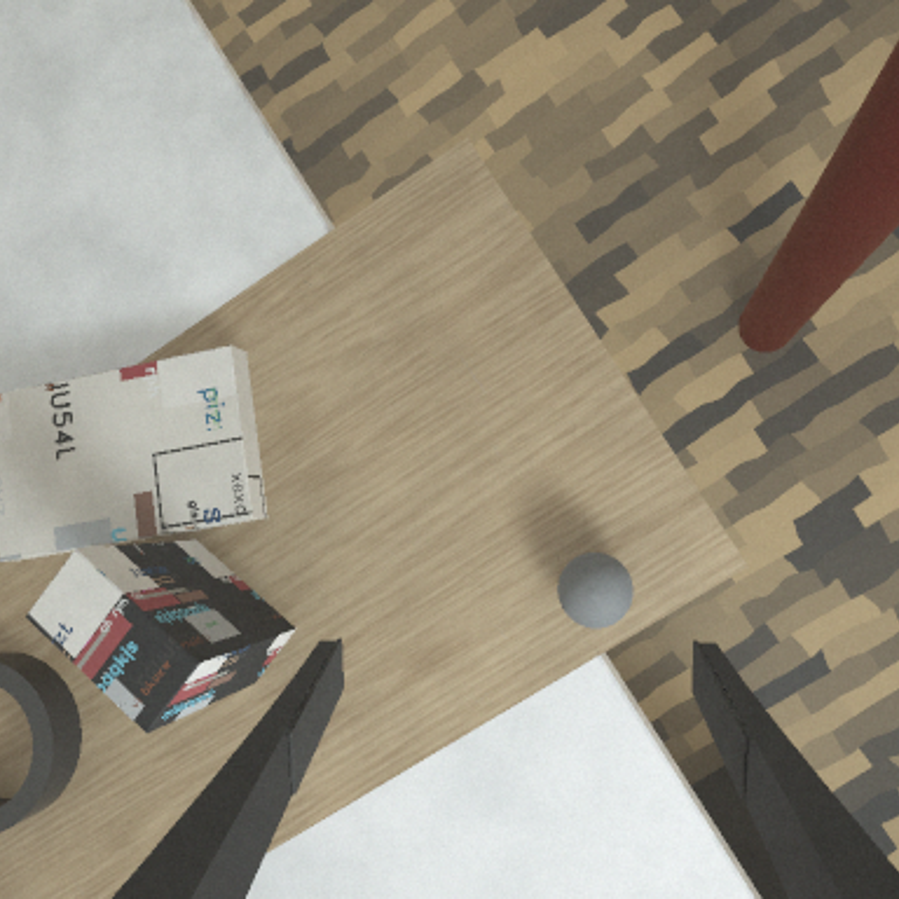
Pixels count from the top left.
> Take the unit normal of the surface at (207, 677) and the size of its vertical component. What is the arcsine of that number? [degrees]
0
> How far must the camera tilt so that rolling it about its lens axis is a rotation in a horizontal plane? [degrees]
14
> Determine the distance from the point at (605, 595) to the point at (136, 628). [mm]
224
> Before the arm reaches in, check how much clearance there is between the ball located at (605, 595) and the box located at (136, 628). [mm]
158
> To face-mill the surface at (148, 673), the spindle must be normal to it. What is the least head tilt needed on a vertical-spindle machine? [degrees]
0
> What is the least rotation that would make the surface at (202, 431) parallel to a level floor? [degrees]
0
